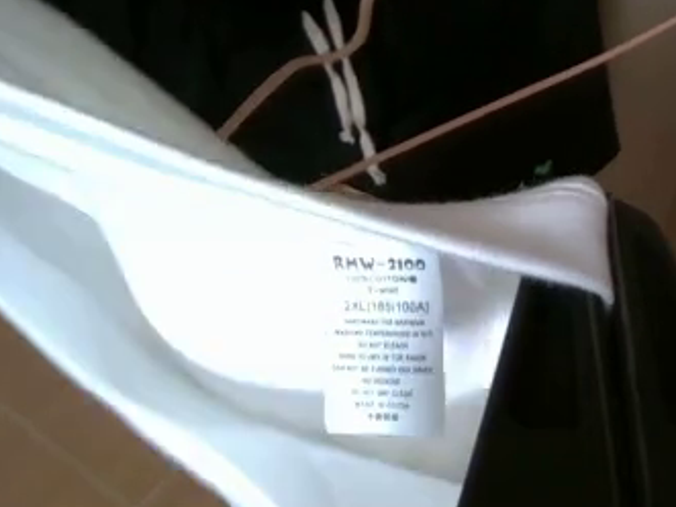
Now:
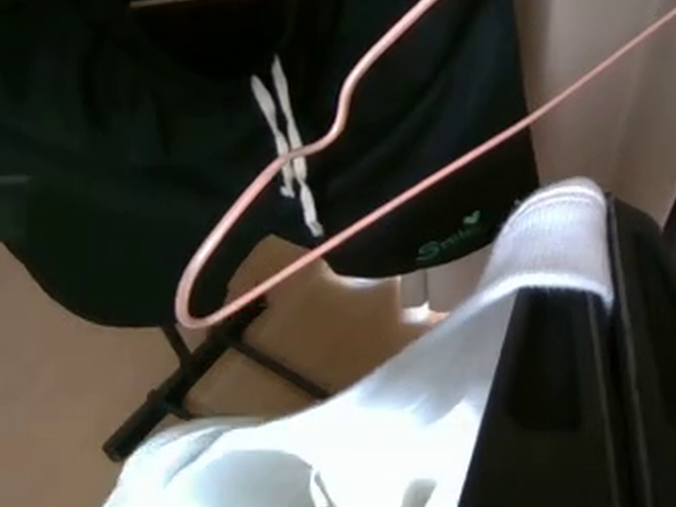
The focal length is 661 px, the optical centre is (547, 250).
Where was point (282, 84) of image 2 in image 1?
[335, 21]
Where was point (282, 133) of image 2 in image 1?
[342, 71]
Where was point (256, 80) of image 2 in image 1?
[306, 16]
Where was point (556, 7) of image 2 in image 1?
out of view
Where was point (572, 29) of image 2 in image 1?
out of view
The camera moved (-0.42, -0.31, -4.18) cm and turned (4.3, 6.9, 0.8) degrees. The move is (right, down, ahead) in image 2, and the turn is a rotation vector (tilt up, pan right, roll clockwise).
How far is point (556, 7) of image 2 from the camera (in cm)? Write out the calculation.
In image 1: out of view, so can't triangulate
Depth by eye ≈ 78.2 cm
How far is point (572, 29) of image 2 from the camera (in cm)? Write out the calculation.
In image 1: out of view, so can't triangulate
Depth by eye ≈ 79.3 cm
